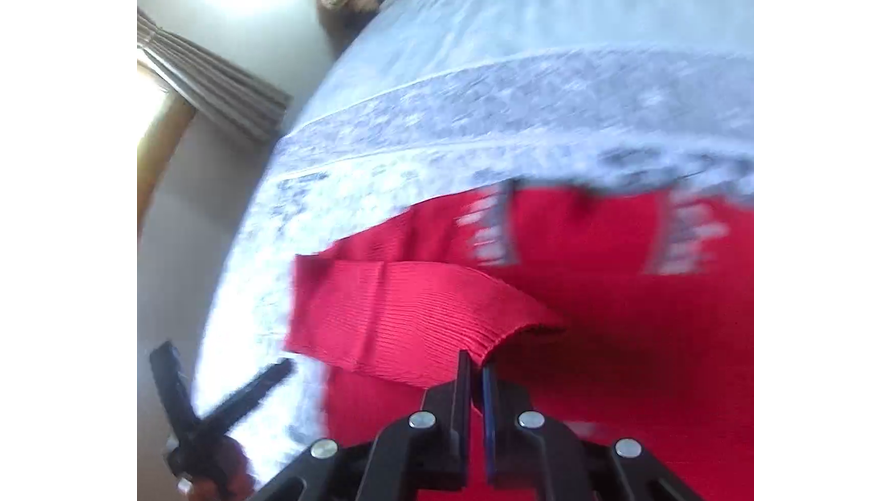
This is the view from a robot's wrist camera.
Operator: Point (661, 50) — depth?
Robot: approx. 242 mm
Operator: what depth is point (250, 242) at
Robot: approx. 581 mm
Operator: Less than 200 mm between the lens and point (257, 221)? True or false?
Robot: false
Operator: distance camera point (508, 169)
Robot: approx. 298 mm
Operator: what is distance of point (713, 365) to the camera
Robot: approx. 136 mm
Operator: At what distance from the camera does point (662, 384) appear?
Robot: approx. 152 mm
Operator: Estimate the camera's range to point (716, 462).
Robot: approx. 106 mm
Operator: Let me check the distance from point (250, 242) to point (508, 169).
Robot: approx. 561 mm
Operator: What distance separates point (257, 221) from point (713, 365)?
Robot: approx. 768 mm
